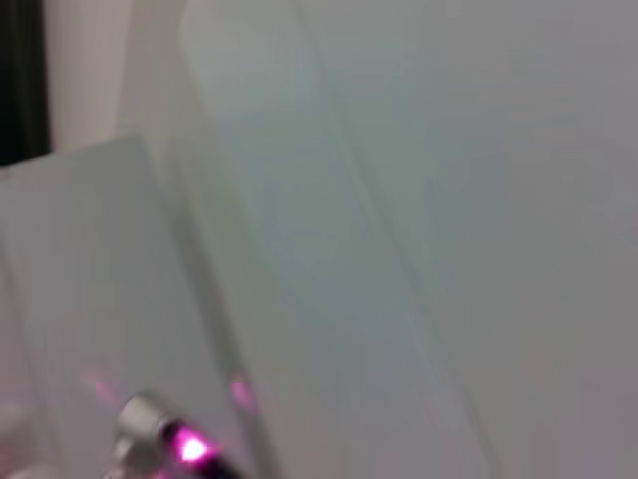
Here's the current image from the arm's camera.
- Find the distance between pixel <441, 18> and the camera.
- I'd say 43.8 cm.
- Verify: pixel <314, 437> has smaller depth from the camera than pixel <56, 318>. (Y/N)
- Y
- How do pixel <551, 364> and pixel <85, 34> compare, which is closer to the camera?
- Pixel <551, 364> is closer.
